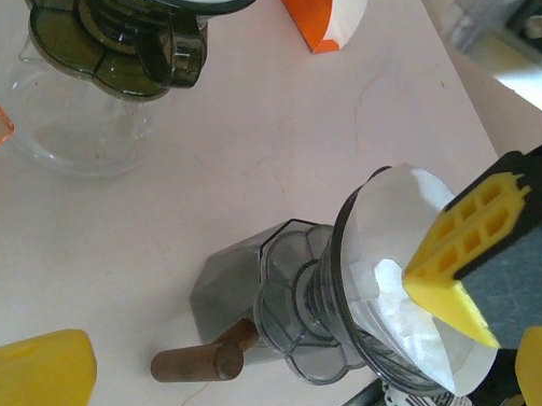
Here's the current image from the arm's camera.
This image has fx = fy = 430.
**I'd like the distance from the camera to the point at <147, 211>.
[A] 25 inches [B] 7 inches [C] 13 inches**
C

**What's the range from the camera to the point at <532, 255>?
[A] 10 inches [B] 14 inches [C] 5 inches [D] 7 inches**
C

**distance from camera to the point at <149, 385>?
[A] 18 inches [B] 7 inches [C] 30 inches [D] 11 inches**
D

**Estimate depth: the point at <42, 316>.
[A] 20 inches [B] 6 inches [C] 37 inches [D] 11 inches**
D

